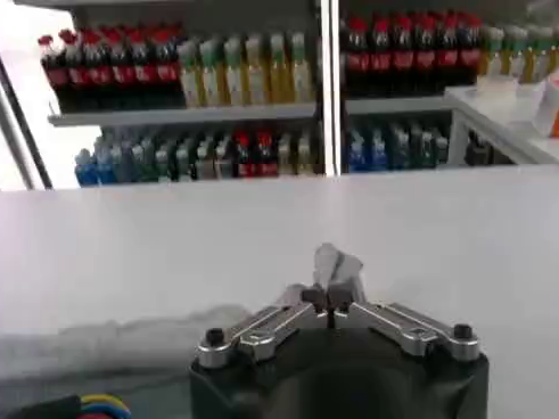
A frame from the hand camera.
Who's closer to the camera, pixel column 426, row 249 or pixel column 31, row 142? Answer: pixel column 426, row 249
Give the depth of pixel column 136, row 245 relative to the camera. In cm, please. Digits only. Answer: 43.1
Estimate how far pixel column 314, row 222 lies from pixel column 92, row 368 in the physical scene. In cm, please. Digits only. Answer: 25.5
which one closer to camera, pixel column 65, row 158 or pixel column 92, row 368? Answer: pixel column 92, row 368
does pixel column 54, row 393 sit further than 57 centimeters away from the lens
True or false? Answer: False.
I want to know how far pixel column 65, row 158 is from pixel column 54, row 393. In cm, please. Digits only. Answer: 212.1
